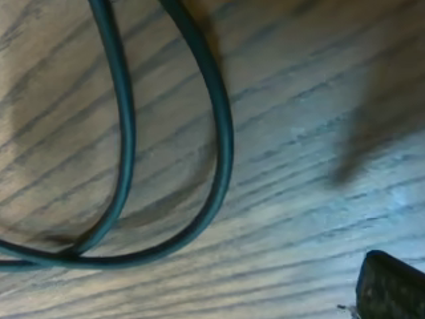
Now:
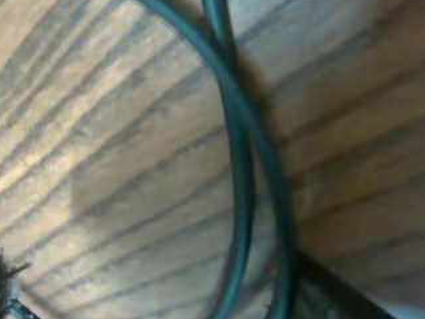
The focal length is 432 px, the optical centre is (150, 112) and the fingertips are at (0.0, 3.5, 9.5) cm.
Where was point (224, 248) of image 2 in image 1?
[113, 127]
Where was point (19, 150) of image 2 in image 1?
out of view
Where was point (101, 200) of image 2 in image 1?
out of view
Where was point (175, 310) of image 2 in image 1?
[76, 192]
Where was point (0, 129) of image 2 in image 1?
out of view
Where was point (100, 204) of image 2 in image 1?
out of view
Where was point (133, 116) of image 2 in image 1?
[11, 20]
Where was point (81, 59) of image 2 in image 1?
out of view
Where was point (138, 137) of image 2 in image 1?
[18, 40]
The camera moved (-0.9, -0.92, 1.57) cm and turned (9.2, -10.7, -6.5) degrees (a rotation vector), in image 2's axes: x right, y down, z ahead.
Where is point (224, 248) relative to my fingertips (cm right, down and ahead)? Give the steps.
In image 1: (113, 127)
Lens distortion: small
Corrected for the turn = (113, 127) rotated by (-9.2, 10.7, 6.5) degrees = (188, 198)
Shift in y = 198 - 248 = -50 px
Pixels from centre = 198 - 112 = 86 px
Depth = (focal length * move down - pixels from centre * move ahead) / shift = (432 * (-0.92) - 86 * 1.57) / (-50) = (-397.44 - 135.02) / (-50) = -532.46 / (-50) = 10.6 cm
Right of the camera = (x - centre x) * depth / focal length = (224 - 150) * 10.6 / 432 = 1.8 cm
Down from the camera = (y - centre y) * depth / focal length = (248 - 112) * 10.6 / 432 = 3.3 cm
Offset = (right, down, depth) - fingertips = (1.8, 3.3, 10.6) - (0.0, 3.5, 9.5) = (1.8, -0.2, 1.1) cm
Would the fingertips close on that exact spot? maybe
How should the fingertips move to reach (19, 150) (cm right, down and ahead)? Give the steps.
In image 1: out of view, so can't triangulate
Depth: about 12.9 cm
Right of the camera = (x - centre x) * depth / focal length = (19 - 150) * 12.9 / 432 = -3.9 cm
Down from the camera = (y - centre y) * depth / focal length = (150 - 112) * 12.9 / 432 = 1.1 cm
Offset = (right, down, depth) - fingertips = (-3.9, 1.1, 12.9) - (0.0, 3.5, 9.5) = (-3.9, -2.4, 3.4) cm
Would the fingertips close on that exact spot? no
